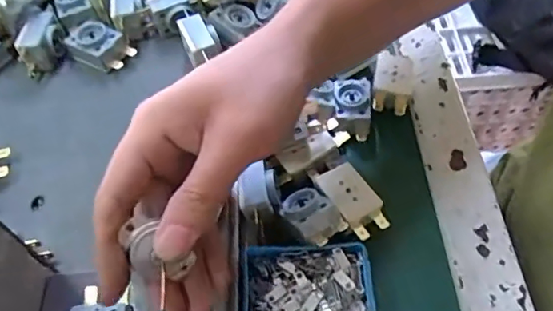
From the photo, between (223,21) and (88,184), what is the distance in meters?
0.148

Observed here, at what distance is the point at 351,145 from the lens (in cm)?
35.7

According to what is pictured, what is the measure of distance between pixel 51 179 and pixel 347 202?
189 millimetres

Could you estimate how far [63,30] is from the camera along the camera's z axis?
387 millimetres

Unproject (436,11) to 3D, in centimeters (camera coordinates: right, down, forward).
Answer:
(10.4, -9.4, 33.4)

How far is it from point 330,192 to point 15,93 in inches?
9.45

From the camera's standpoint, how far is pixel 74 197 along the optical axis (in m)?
0.327

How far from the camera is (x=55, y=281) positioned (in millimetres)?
266

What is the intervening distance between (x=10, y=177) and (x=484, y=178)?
307 mm

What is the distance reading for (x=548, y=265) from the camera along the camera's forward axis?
0.310 meters

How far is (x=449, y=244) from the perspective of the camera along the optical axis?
319mm

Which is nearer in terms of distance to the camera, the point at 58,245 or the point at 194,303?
the point at 194,303

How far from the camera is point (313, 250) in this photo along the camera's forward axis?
299 mm

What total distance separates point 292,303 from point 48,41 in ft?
0.845

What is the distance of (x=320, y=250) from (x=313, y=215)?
21 millimetres

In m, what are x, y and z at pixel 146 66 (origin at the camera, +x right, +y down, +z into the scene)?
(-0.095, -0.065, 0.380)

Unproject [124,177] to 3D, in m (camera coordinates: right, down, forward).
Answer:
(-0.065, 0.009, 0.222)

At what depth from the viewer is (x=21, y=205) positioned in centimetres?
32.3

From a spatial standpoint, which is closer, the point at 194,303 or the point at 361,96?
the point at 194,303

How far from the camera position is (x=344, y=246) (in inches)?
11.75

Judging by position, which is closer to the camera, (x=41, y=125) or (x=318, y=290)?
(x=318, y=290)

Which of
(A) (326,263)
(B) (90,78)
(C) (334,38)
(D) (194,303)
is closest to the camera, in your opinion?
(D) (194,303)

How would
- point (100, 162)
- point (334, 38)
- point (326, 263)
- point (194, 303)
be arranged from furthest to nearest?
point (100, 162) → point (326, 263) → point (334, 38) → point (194, 303)
